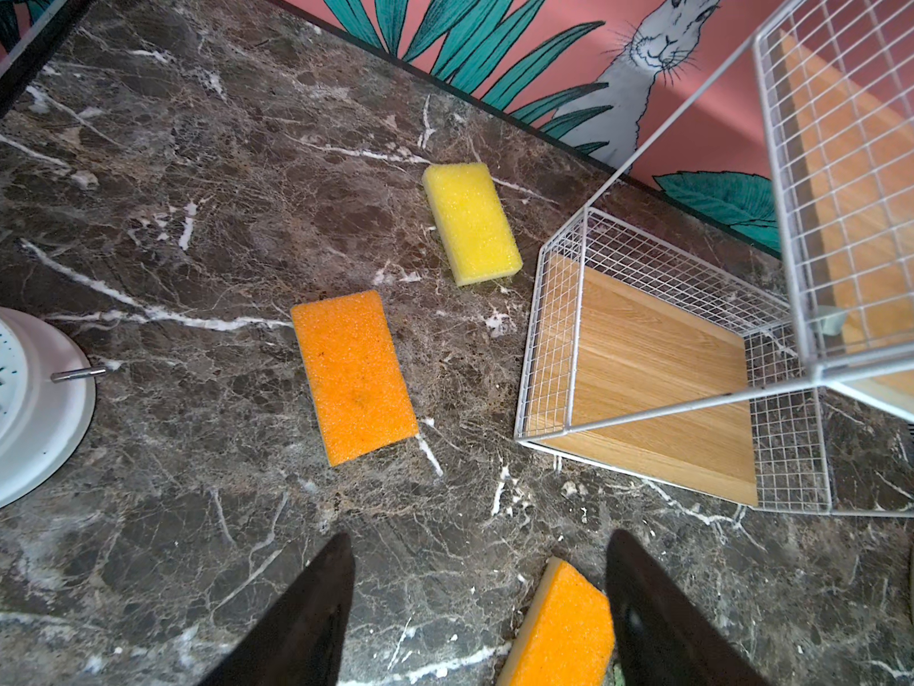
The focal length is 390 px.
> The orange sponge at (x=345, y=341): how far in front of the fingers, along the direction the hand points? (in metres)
0.203
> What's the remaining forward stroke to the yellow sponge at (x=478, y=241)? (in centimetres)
31.0
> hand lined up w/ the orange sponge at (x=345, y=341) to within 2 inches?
nope
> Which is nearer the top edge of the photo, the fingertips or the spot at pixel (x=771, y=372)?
the spot at pixel (x=771, y=372)
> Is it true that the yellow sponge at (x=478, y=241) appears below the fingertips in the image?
nope
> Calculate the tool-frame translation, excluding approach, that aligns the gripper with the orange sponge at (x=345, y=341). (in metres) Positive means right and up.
(-0.103, -0.053)
